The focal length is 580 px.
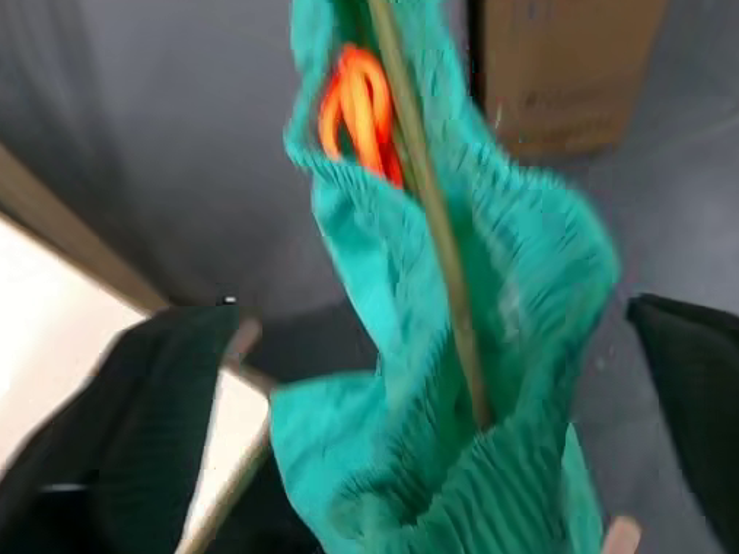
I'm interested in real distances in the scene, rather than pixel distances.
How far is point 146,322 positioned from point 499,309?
0.203ft

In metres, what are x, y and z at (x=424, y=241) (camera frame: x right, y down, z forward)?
(0.012, -0.008, 0.121)

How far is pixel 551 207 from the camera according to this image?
0.347ft

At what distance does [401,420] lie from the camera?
11.5 cm

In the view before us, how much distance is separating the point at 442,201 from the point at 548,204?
0.02 m

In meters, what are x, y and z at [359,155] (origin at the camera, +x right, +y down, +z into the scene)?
(-0.002, -0.028, 0.132)

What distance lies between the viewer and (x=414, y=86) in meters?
0.14

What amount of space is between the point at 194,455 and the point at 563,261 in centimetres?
6.9

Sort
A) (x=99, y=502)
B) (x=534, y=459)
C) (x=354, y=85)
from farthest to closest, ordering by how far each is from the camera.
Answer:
(x=354, y=85)
(x=534, y=459)
(x=99, y=502)

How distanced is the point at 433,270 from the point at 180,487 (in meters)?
0.06

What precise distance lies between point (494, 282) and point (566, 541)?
1.80 inches

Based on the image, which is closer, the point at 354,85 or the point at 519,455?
the point at 519,455

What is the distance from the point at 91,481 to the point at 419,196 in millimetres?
82

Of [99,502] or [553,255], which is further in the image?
[553,255]

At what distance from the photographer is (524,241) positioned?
0.351 ft

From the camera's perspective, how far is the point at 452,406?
0.11m

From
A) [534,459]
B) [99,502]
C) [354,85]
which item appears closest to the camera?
[99,502]

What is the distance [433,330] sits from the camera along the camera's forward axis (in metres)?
0.12

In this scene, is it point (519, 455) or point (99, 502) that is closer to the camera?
point (99, 502)

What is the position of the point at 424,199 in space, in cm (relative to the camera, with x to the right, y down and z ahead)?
(1.1, -1.6, 11.6)

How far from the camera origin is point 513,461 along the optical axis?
0.291 feet

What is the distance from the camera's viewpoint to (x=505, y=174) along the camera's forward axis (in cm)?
11.1

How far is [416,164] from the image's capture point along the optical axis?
0.12 m
